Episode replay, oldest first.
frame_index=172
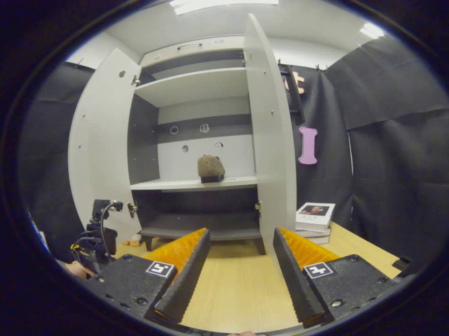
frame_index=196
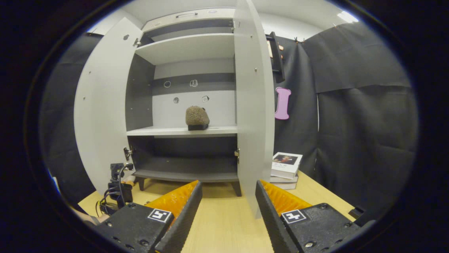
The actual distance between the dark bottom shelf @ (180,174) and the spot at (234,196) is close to 24 centimetres.
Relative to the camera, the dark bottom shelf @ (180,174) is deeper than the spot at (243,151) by 12 centimetres.
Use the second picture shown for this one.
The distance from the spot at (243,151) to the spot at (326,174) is 108 centimetres.
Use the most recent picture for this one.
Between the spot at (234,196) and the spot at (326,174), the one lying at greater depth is the spot at (326,174).
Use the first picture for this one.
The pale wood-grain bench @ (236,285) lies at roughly 29 centimetres from the camera.
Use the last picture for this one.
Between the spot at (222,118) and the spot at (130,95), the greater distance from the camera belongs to the spot at (222,118).
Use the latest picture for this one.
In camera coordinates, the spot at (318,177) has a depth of 88 centimetres.
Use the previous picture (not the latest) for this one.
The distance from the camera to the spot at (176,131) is 73 centimetres.
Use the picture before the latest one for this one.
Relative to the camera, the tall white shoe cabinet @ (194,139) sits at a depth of 72 centimetres.
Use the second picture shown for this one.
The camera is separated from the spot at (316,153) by 94 centimetres.
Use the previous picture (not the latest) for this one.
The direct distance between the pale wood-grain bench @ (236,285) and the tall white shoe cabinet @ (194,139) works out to 70 centimetres.
